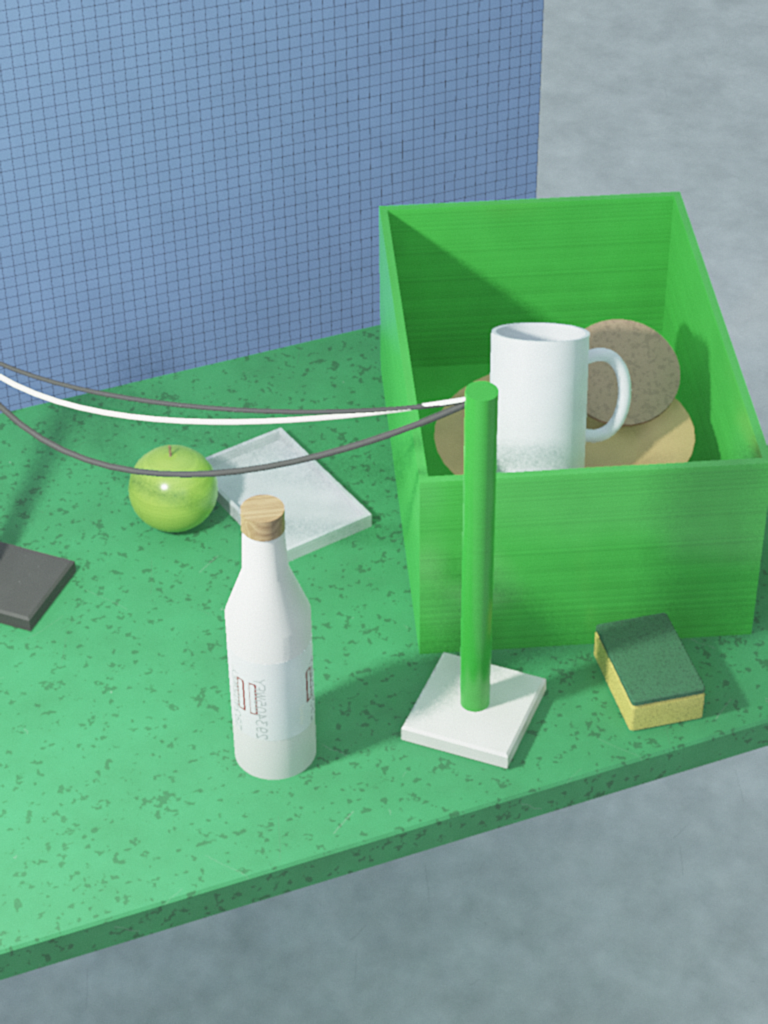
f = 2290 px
farther from camera (the tray vs the bottle): The tray.
the sponge est. width: 0.06m.
d(the coaster at pixel [642, 367], the tray at pixel [297, 486]): 0.31m.
required jaw opening for the bottle: 0.06m.
straight-line distance the sponge at pixel [649, 671] to the bottle at pixel [270, 651]: 0.30m.
